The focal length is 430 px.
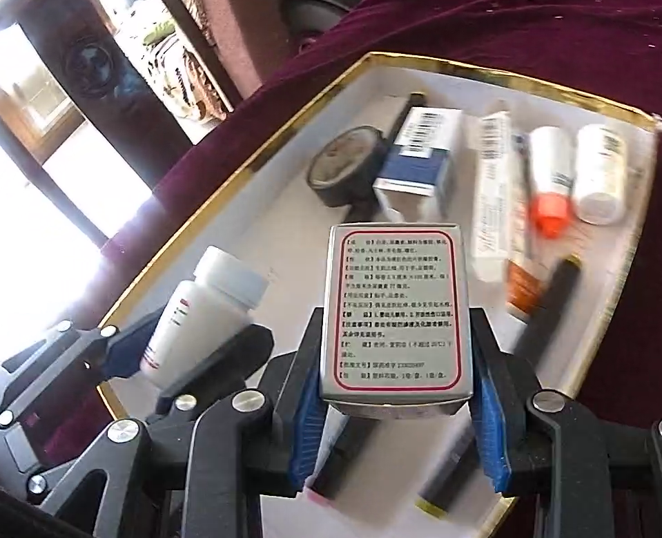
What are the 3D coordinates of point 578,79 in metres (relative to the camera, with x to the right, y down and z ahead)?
(0.198, -0.151, 0.277)

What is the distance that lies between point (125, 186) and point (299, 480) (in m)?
1.95

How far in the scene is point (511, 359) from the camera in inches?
3.52

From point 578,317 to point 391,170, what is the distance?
0.434 feet

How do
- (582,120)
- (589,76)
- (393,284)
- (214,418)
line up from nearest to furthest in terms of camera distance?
(214,418) → (393,284) → (582,120) → (589,76)

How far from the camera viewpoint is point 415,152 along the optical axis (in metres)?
0.24

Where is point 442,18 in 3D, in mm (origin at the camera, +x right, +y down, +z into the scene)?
(102, -241, 351)

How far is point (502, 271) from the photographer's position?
0.20 metres

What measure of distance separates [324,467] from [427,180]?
159 millimetres

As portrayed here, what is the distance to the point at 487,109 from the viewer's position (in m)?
0.27

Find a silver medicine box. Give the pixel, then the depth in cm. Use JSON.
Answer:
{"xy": [393, 287], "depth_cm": 10.0}

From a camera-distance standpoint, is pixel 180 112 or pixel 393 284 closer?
pixel 393 284

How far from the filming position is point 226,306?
0.16m

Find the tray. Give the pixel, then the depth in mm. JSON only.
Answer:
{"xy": [266, 246], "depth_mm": 283}

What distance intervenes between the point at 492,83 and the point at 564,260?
0.461 ft

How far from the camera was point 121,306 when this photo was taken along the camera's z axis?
247 millimetres

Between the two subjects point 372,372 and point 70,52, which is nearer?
point 372,372

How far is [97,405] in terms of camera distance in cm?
25.7

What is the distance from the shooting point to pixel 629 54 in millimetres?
274
